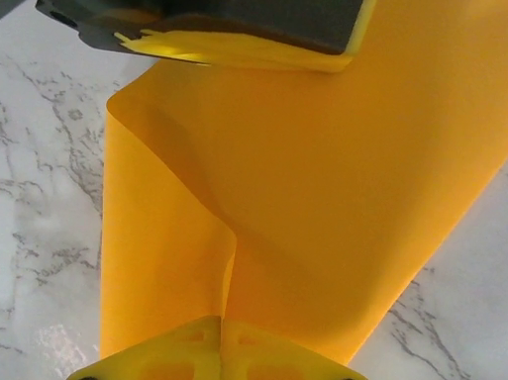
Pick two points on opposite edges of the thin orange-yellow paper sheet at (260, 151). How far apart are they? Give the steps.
True size ≈ 10.7 cm
Edges: (106, 147), (505, 159)
Apparent size = √((505 − 106)² + (159 − 147)²) = 399 px
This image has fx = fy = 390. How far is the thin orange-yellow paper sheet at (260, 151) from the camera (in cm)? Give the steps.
Distance from the camera = focal length × true size / apparent size = 390 × 10.7 / 399 = 10.5 cm
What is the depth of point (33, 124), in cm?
13.5
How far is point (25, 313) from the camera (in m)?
0.116
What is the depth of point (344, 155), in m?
0.101
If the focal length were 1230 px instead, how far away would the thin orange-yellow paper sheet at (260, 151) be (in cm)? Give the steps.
Distance from the camera = focal length × true size / apparent size = 1230 × 10.7 / 399 = 33.0 cm
